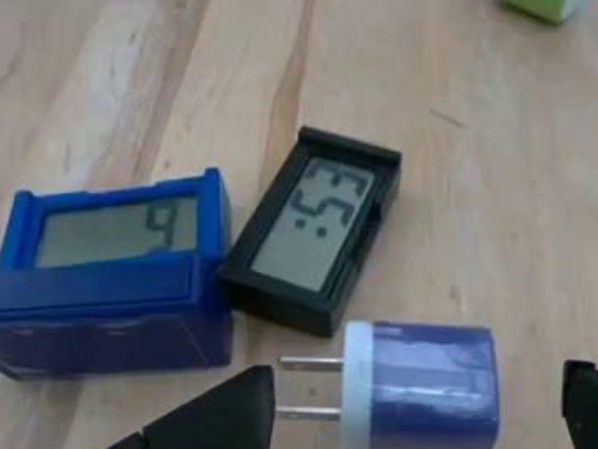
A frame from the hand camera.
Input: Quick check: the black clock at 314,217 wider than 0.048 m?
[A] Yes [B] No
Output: [B] No
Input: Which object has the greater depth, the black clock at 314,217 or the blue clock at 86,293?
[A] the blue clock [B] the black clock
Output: [B] the black clock
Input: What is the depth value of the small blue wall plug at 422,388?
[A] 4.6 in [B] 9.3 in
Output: [A] 4.6 in
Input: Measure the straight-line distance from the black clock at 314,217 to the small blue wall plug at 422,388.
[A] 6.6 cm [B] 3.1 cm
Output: [A] 6.6 cm
